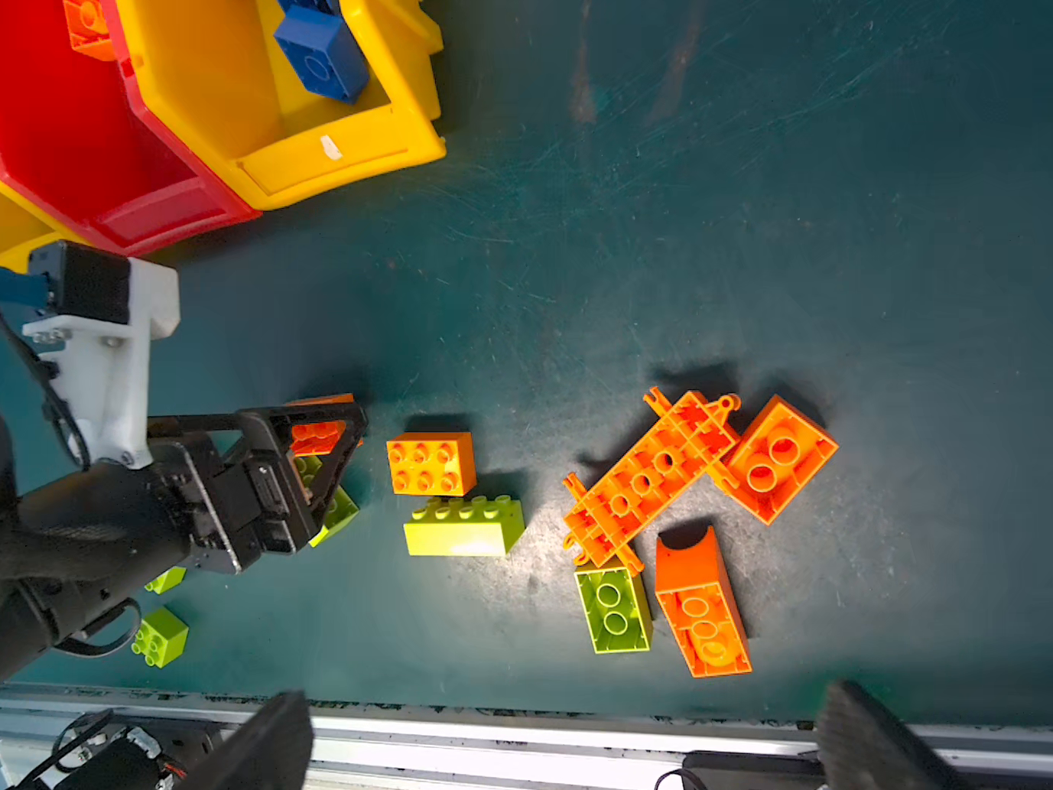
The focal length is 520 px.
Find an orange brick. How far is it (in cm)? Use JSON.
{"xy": [693, 587], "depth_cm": 24.9}
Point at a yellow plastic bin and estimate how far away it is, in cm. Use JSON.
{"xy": [249, 93], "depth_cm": 27.8}
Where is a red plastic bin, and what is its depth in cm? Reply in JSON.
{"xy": [112, 177], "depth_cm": 31.9}
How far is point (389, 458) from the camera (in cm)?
31.0
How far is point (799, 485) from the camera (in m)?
0.24
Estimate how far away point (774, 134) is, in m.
0.23
